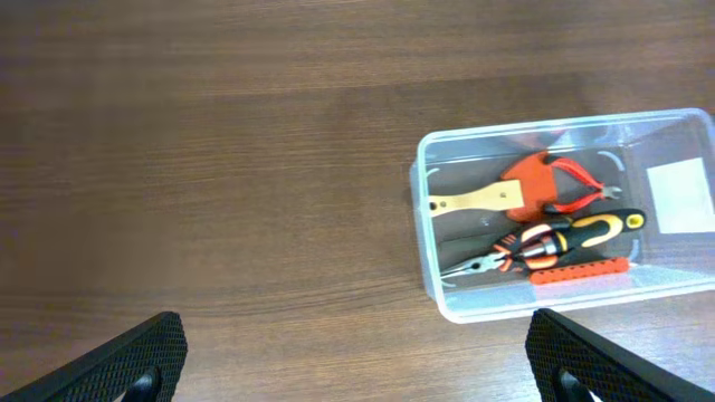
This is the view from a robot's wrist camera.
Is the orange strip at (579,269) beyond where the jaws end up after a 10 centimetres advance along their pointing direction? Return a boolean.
true
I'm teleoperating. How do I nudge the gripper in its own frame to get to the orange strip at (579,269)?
right by 26.3 centimetres; down by 18.9 centimetres; forward by 28.2 centimetres
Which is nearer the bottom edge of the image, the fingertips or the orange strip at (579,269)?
the fingertips
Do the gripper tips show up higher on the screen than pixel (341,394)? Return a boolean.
true
